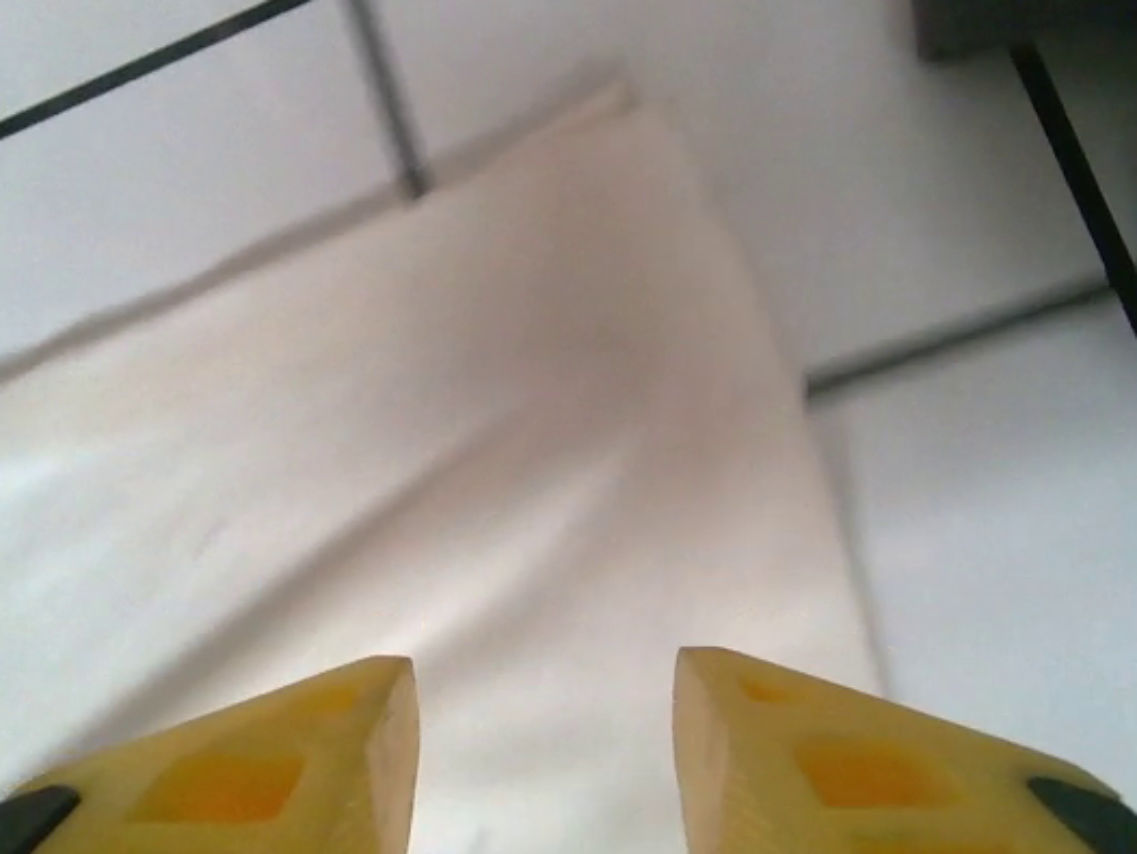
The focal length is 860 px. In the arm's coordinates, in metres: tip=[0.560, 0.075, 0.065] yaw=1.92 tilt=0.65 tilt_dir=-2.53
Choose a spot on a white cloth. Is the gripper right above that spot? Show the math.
White cloth: pixel (489, 437)
Where the gripper would land: (599, 638)
Error right in the picture ≈ -0.016 m
Error up in the picture ≈ 0.034 m
Picture right, in the arm's axes = (cos(yaw), sin(yaw)) = (cos(1.92), sin(1.92)) = (-0.342, 0.940)
Picture up, in the arm's axes = (-sin(yaw), cos(yaw)) = (-0.940, -0.342)
Move = error right × picture right + error up × picture up = -0.016 × (-0.342, 0.940) + 0.034 × (-0.940, -0.342) = (-0.026, -0.027) m
New position = tip + move = (0.560, 0.075) + (-0.026, -0.027) = (0.534, 0.048) m
Length of the move = √((-0.026)² + (-0.027)²) = 0.037 m
Lined up (within 0.02 m)? 0.037 ≥ 0.02, so no
